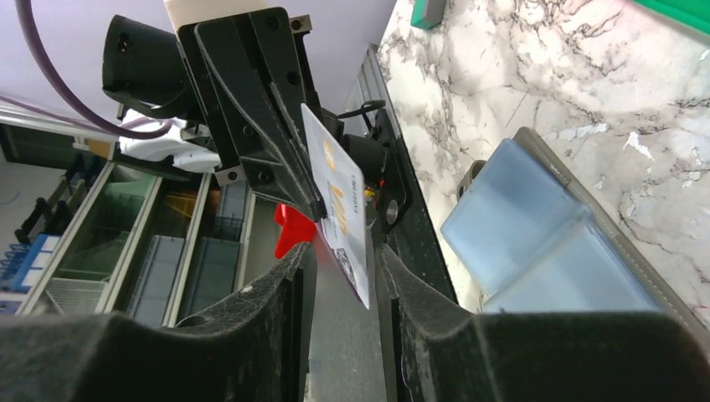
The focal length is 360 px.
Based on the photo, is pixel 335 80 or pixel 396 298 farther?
pixel 335 80

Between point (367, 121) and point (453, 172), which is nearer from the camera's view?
point (453, 172)

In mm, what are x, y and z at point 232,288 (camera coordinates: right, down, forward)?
(-736, 504, 2136)

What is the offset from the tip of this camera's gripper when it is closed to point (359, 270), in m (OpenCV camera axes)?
(0.006, 0.011, 0.009)

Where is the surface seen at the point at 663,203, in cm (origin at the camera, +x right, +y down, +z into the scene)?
(14.3, 0.0, 16.7)

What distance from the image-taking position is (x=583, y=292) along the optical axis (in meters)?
0.186

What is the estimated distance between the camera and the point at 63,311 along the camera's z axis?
5.990 feet

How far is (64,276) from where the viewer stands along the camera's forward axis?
6.404 feet

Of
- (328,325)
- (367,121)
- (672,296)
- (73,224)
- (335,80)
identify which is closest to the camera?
(672,296)

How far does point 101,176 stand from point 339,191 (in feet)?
9.182

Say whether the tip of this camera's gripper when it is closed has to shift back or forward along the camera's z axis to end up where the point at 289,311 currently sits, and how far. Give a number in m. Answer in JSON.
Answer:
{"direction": "back", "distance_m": 0.060}

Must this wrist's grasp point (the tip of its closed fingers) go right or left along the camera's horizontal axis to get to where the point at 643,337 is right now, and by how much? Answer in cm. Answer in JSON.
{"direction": "right", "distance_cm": 3.1}

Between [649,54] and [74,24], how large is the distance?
77.2cm

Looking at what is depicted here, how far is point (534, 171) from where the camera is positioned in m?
0.217

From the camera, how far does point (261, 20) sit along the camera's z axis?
0.199 meters

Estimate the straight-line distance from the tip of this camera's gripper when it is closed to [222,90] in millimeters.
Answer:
123

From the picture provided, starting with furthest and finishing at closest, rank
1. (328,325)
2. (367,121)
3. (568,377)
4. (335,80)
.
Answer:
1. (335,80)
2. (328,325)
3. (367,121)
4. (568,377)

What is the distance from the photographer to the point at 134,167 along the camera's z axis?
499 millimetres

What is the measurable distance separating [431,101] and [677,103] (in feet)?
0.844

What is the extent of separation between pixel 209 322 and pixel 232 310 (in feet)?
0.034

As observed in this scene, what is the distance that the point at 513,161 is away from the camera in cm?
22.9

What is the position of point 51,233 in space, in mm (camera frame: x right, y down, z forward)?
(-1811, 179, 2125)

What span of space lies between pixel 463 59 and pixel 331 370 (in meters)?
0.500

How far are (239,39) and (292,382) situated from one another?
17.6cm

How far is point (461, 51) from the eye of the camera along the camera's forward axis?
36.1 cm

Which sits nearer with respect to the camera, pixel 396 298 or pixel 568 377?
pixel 568 377

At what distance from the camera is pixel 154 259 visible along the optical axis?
214.0 centimetres
